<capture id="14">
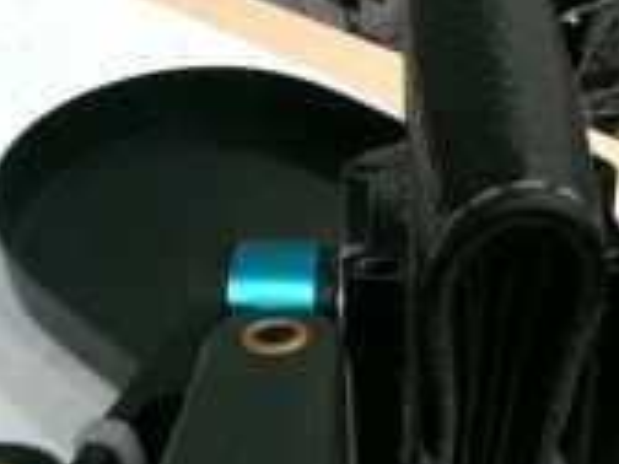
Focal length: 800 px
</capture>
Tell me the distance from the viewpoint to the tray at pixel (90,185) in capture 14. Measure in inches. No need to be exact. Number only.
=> 14
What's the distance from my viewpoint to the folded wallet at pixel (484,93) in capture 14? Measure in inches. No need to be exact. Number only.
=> 3
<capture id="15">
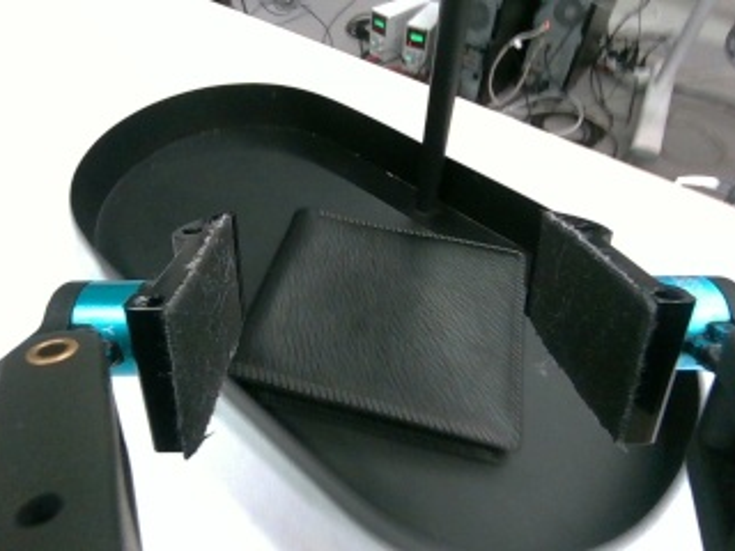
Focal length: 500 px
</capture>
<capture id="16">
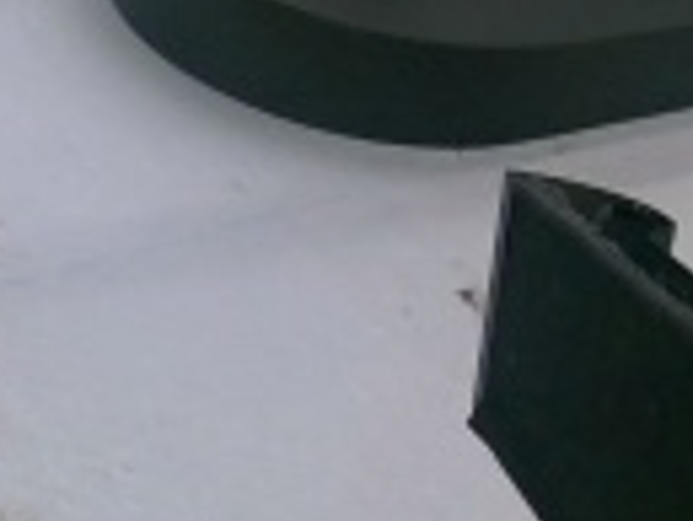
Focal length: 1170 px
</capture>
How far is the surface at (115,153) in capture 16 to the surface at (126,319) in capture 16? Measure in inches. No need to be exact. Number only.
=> 2
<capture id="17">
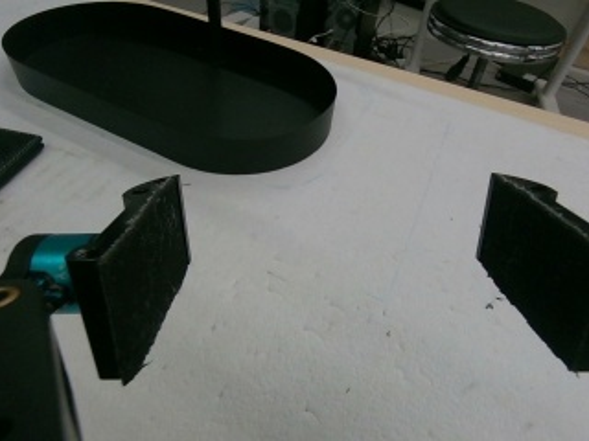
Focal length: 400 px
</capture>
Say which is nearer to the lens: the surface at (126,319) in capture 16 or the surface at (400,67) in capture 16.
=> surface at (126,319) in capture 16
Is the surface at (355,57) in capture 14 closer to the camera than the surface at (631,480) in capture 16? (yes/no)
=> No.
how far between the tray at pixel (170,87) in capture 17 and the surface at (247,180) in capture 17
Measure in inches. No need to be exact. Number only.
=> 6
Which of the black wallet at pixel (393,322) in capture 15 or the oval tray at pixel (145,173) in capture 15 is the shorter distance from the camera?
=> black wallet
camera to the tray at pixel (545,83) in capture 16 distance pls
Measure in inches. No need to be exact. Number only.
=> 12
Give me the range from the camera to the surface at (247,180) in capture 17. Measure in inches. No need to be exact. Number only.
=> 11
